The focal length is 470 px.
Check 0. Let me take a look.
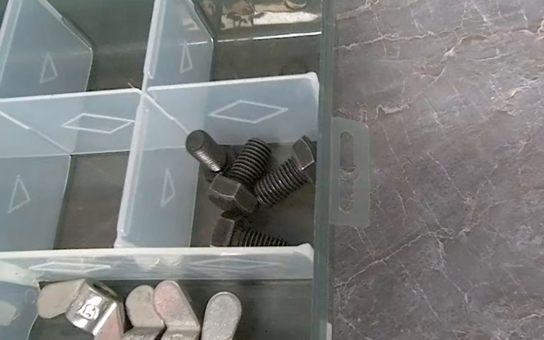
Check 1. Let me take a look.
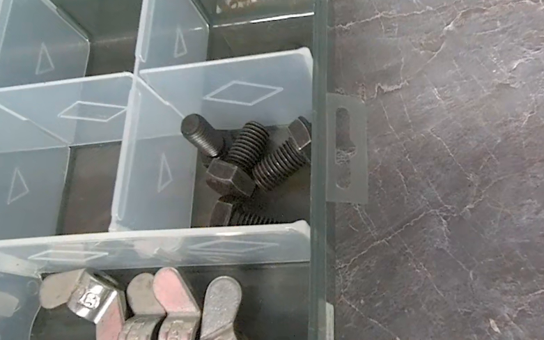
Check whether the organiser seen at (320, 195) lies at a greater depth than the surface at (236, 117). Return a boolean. false
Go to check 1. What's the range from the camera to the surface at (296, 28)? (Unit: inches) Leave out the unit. 10.0
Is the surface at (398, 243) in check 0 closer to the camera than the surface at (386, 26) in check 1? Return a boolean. true
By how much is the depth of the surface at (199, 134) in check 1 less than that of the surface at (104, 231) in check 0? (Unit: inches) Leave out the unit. 1.5
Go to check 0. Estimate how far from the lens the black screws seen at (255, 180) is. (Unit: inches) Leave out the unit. 8.9
